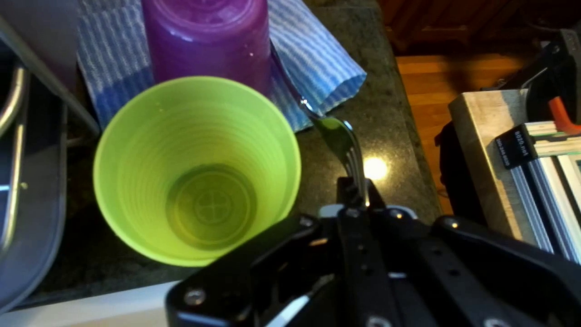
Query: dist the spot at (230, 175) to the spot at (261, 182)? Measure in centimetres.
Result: 2.3 cm
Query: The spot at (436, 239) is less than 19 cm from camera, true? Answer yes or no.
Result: Yes
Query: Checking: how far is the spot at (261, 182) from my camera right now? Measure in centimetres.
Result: 20.3 cm
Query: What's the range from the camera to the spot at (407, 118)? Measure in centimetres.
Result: 26.0 cm
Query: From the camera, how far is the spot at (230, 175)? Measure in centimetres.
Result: 21.2 cm
